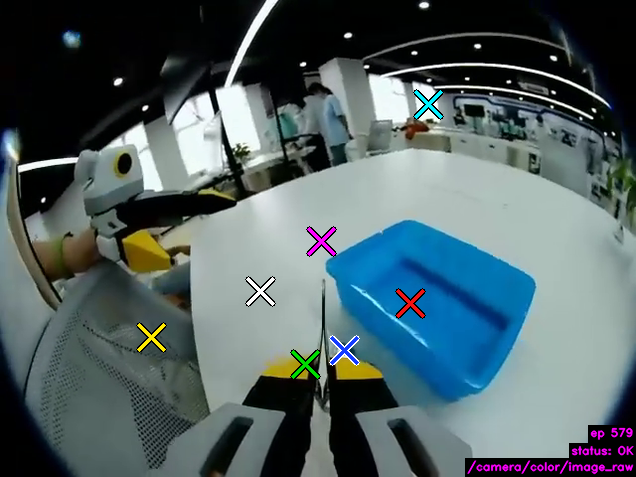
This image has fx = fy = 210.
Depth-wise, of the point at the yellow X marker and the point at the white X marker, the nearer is the point at the yellow X marker.
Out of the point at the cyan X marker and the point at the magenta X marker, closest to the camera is the point at the magenta X marker.
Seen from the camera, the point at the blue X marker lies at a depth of 7 inches.
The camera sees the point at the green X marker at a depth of 4 inches.
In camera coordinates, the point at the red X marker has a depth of 8 inches.
